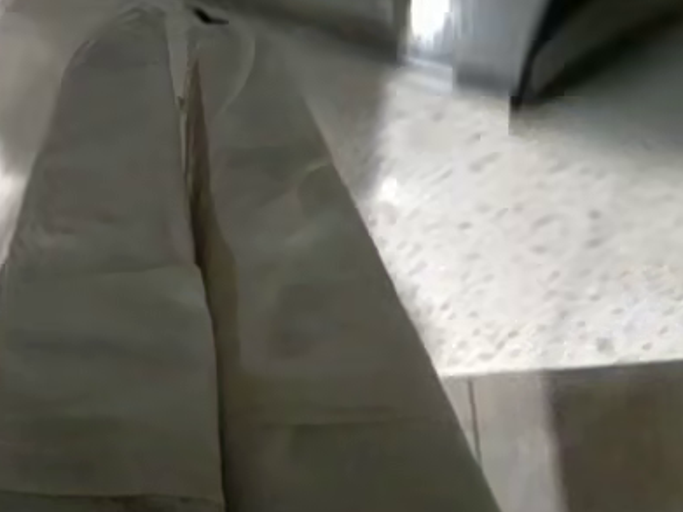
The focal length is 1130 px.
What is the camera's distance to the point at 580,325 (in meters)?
0.403

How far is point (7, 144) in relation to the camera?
37.5 cm

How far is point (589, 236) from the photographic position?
0.402 meters

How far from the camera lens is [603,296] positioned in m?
0.403

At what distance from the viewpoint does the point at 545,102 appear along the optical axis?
38.9cm

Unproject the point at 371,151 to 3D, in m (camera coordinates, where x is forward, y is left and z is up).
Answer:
(0.392, -0.008, 0.036)

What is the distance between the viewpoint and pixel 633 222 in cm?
40.4

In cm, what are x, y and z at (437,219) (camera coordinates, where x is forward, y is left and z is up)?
(39.6, -2.9, 1.3)

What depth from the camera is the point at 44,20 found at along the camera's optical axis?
0.374m

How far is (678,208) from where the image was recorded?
1.328ft

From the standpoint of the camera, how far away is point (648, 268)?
405mm
